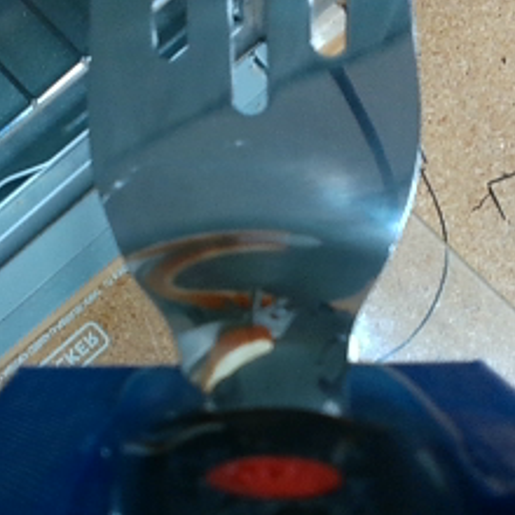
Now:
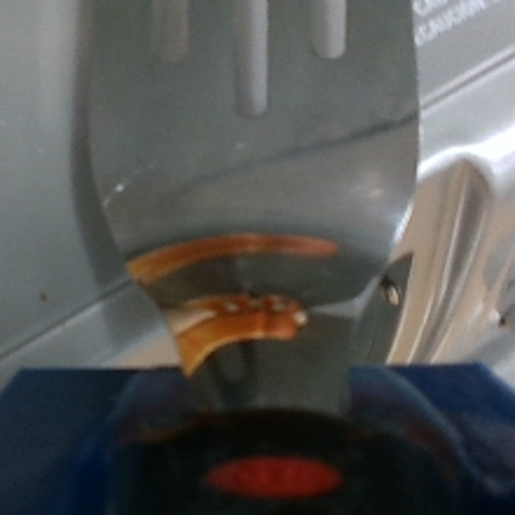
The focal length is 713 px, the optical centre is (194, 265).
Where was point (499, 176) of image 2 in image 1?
out of view
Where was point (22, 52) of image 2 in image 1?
out of view
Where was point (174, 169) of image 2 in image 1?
moved
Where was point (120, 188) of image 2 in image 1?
moved
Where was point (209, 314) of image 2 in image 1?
moved
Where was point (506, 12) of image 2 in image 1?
out of view
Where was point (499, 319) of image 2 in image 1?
out of view
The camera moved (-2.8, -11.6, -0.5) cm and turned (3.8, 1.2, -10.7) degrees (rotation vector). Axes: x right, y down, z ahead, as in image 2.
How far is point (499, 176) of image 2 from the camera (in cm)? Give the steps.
Match in image 1: out of view, so can't triangulate
Depth by eye ≈ 11.9 cm
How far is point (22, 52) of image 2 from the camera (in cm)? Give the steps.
Match in image 1: out of view, so can't triangulate
Depth by eye ≈ 11.9 cm
